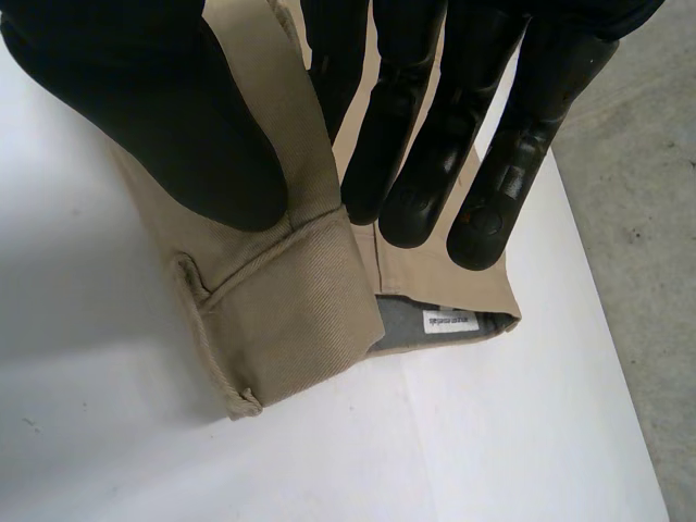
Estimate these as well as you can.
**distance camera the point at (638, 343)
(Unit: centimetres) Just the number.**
64.7

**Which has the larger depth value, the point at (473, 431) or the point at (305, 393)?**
point at (473, 431)

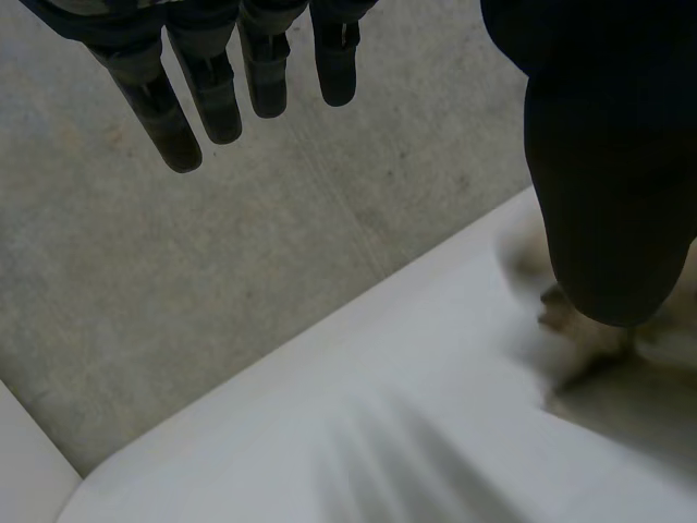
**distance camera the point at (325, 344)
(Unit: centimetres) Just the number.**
59.7

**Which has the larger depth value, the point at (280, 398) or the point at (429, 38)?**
point at (429, 38)

